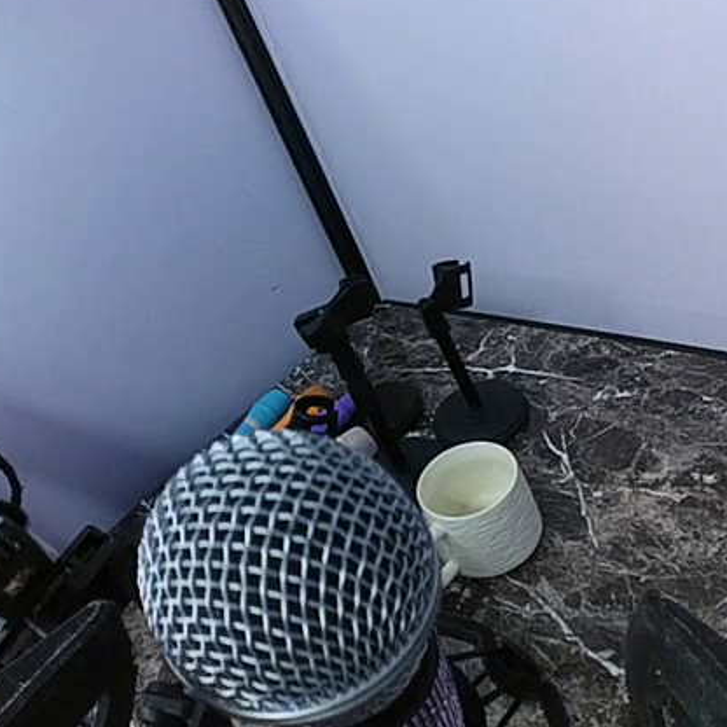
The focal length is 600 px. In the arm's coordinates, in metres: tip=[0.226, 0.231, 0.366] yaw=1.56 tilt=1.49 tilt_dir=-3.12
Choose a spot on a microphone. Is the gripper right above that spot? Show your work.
Microphone: at (292, 574)
Where the gripper would land: (381, 642)
Gap right in the picture ≈ -0.004 m
Gap up in the picture ≈ -0.003 m
Picture right, in the arm's axes = (cos(yaw), sin(yaw)) = (cos(1.56), sin(1.56)) = (0.011, 1.000)
Picture up, in the arm's axes = (-sin(yaw), cos(yaw)) = (-1.000, 0.011)
Move = gap right × picture right + gap up × picture up = -0.004 × (0.011, 1.000) + (-0.003) × (-1.000, 0.011) = (0.003, -0.004) m
Target = tip + move = (0.226, 0.231) + (0.003, -0.004) = (0.229, 0.227) m
Length of the move = √(0.003² + (-0.004)²) = 0.005 m
Lined up (within 0.02 m)? 0.005 < 0.02, so yes
